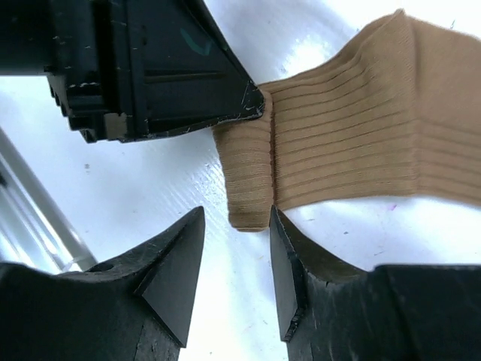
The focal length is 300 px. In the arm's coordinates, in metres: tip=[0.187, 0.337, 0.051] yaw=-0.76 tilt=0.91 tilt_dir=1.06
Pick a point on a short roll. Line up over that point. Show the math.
Short roll: pixel (250, 180)
Spot straight below the gripper: (250, 210)
Offset right in the image ≈ 0.002 m
Offset up in the image ≈ 0.017 m
Image right, in the arm's axes = (cos(yaw), sin(yaw)) = (cos(-0.76), sin(-0.76)) = (0.725, -0.689)
Image up, in the arm's axes = (-sin(yaw), cos(yaw)) = (0.689, 0.725)
Move = offset right × image right + offset up × image up = 0.002 × (0.725, -0.689) + 0.017 × (0.689, 0.725) = (0.013, 0.011) m
New position = tip + move = (0.187, 0.337) + (0.013, 0.011) = (0.200, 0.348) m
Distance to move = √(0.013² + 0.011²) = 0.017 m
Already lined up (within 0.02 m)? 0.017 < 0.02, so yes
